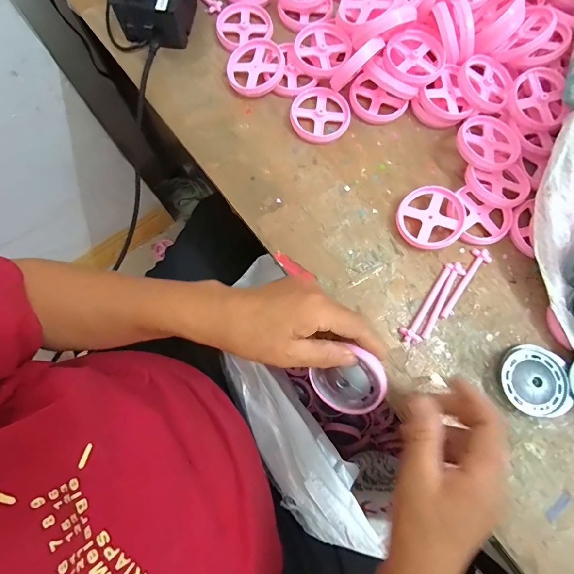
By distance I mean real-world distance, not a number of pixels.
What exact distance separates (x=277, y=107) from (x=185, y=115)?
4.03 inches

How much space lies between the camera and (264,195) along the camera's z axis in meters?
0.356

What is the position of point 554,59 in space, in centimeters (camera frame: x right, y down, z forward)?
(28.4, -24.1, 36.0)

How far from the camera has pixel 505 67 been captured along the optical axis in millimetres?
369

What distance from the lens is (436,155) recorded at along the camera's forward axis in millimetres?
377

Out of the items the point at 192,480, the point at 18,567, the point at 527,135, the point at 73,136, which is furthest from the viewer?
the point at 73,136

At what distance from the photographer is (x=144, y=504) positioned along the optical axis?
23.9cm

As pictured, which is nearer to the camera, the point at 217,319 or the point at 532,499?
the point at 217,319

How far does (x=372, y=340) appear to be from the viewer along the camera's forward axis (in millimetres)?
255

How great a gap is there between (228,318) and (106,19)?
0.412 meters

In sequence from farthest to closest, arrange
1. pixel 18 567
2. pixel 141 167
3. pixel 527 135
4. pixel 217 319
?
1. pixel 141 167
2. pixel 527 135
3. pixel 217 319
4. pixel 18 567

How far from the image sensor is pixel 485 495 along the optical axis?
214mm

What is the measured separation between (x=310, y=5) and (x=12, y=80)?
45.1 centimetres

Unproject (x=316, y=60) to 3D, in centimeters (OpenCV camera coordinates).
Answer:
(3.3, -25.4, 38.1)

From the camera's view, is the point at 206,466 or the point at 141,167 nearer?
the point at 206,466

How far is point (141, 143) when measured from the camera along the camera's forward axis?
0.964 m

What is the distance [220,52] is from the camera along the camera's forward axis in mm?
393

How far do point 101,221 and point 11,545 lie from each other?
806mm

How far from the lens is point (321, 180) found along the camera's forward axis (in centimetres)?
36.0

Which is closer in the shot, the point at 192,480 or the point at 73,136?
the point at 192,480

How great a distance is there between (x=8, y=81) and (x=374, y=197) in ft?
1.868

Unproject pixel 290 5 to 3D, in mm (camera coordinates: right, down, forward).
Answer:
(4, -334, 403)

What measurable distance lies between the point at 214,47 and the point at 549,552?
0.596m
